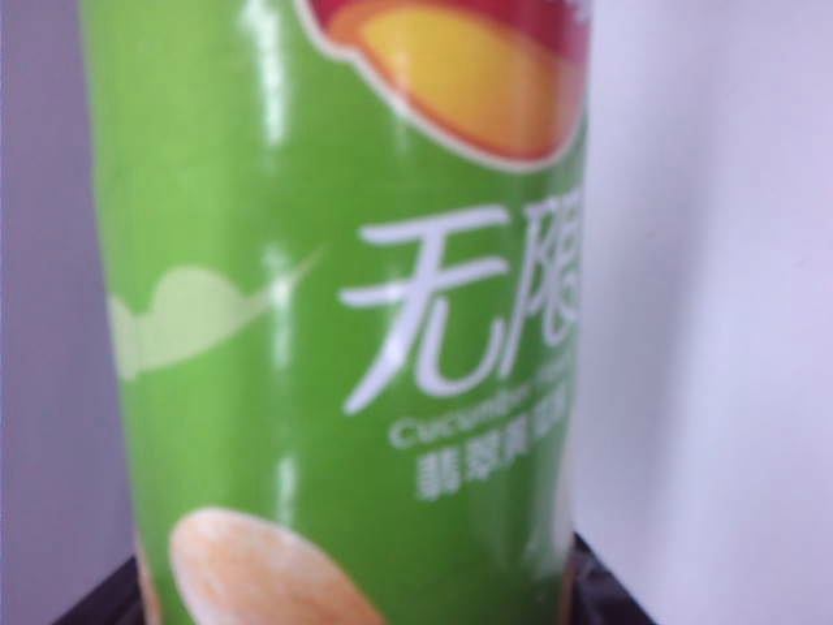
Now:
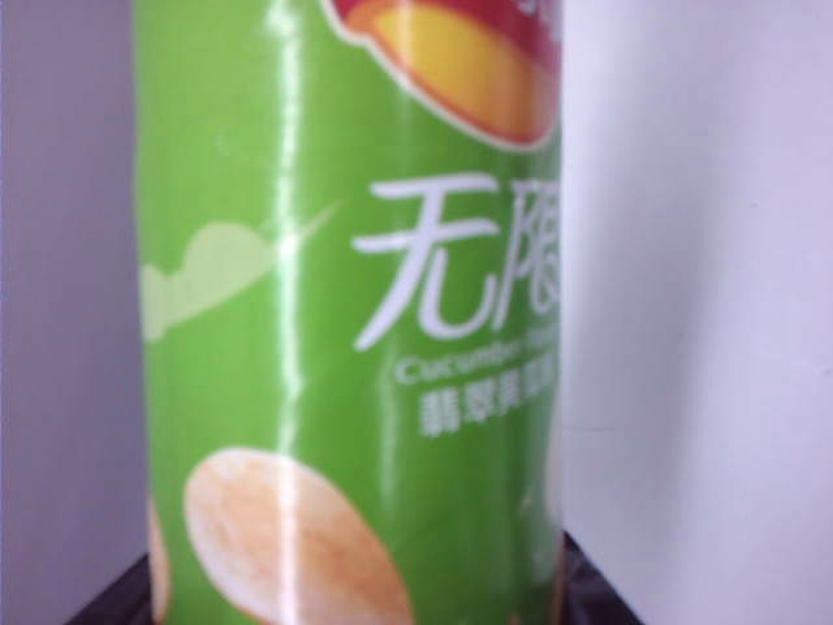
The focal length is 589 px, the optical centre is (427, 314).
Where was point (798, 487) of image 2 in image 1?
[760, 395]
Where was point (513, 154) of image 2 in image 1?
moved
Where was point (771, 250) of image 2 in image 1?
[739, 158]
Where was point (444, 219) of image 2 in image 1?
moved
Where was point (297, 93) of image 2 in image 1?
moved
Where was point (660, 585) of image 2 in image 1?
[623, 496]
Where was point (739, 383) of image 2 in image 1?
[704, 295]
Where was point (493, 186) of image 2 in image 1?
moved
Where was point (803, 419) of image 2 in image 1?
[767, 328]
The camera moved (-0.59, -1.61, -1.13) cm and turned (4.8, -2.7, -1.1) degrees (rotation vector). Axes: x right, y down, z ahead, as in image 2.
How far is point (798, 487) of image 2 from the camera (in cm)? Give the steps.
Same point in image 1: (760, 395)
Lens distortion: small
Without the rotation = (760, 395) rotated by (-4.8, 2.7, 1.1) degrees = (801, 456)
Disparity in y = 456 - 487 = -31 px
Pixels from centre = 456 - 314 = 142 px
Depth = (focal length * move down - pixels from centre * move ahead) / disparity = (589 * (-1.61) - 142 * (-1.13)) / (-31) = (-948.29 - (-160.46)) / (-31) = -787.83 / (-31) = 25.4 cm
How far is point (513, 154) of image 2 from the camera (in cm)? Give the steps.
Same point in image 1: it moved, so can't triangulate
Estimated depth ≈ 7.7 cm
